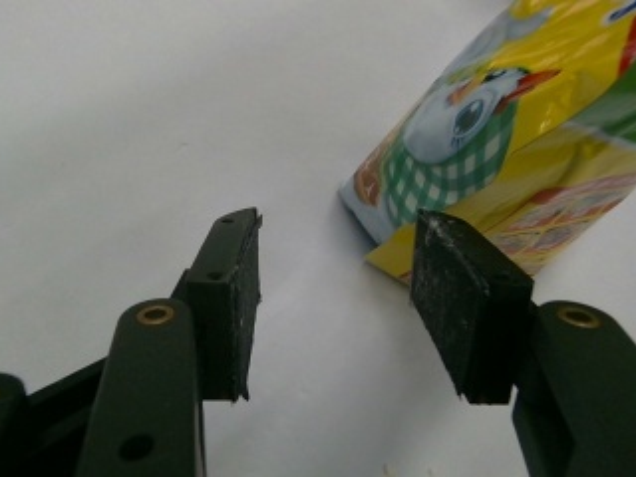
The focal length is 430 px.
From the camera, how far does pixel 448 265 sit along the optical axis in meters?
0.09

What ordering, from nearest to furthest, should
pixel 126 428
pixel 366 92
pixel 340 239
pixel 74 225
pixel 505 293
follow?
pixel 126 428, pixel 505 293, pixel 74 225, pixel 340 239, pixel 366 92

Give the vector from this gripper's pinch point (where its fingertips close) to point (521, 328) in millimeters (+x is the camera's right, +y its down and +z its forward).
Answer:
(31, 14, -36)

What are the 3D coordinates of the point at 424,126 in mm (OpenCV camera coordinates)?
(31, -33, 129)

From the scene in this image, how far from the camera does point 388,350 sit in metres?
0.17

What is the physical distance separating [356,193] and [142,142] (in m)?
0.09

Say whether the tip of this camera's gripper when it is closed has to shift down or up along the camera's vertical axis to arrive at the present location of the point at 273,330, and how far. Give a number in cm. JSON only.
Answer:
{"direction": "down", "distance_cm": 3.2}

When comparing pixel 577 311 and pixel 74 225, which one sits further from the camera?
pixel 74 225

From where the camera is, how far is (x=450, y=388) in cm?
16.5

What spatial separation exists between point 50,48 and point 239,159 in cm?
10.3

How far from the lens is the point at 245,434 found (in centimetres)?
13.9

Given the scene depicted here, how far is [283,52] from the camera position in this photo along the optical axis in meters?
0.23

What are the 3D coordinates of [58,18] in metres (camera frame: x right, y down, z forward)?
(-0.125, -0.106, 0.199)

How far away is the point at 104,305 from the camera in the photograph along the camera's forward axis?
14.5cm

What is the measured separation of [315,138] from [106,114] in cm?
9.3

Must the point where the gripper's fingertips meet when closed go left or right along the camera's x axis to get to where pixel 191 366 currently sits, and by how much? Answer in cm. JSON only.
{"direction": "left", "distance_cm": 2.2}

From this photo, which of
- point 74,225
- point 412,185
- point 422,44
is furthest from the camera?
point 422,44

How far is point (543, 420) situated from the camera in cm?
6.7

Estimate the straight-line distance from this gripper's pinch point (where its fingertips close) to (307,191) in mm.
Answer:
81

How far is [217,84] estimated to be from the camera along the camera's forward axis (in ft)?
0.67

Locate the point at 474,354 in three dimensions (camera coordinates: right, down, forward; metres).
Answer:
(0.028, 0.021, 0.078)

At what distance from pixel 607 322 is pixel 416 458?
0.332 feet

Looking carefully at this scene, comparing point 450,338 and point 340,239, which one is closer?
point 450,338

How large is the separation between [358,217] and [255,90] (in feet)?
0.29

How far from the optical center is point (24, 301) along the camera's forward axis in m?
0.14

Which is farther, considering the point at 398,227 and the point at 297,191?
the point at 297,191

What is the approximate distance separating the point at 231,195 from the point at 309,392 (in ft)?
0.28
